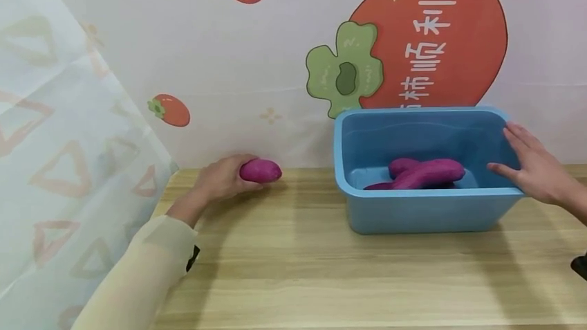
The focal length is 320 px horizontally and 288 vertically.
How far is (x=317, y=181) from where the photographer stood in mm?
717

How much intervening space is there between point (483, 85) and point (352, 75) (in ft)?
0.81

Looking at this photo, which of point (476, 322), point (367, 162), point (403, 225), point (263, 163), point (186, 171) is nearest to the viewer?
point (476, 322)

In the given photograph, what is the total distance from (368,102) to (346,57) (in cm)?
12.7

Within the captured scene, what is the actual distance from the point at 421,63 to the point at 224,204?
1.677 ft

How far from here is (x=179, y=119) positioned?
64.1 cm

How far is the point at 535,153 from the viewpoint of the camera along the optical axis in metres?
0.45

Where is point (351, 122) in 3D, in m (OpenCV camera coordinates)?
(0.115, -0.094, 0.628)

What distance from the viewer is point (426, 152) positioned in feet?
2.21

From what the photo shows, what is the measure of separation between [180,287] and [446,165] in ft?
1.74

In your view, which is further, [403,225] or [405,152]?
[405,152]

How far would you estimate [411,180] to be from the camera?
22.91 inches

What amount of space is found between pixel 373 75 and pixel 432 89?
120 mm

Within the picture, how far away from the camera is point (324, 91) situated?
1.876ft

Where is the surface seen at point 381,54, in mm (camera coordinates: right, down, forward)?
(146, -202, 505)

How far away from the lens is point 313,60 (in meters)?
0.51

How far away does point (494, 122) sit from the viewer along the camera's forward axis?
57.5 centimetres

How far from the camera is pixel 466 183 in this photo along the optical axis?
0.67 m

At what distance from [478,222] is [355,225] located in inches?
8.98

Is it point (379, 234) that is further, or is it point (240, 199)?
point (240, 199)

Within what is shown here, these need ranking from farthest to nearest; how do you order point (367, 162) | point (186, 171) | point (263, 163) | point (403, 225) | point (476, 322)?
point (186, 171)
point (367, 162)
point (263, 163)
point (403, 225)
point (476, 322)

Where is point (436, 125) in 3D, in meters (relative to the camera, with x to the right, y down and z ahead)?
(0.290, -0.088, 0.617)

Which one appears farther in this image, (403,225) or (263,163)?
(263,163)
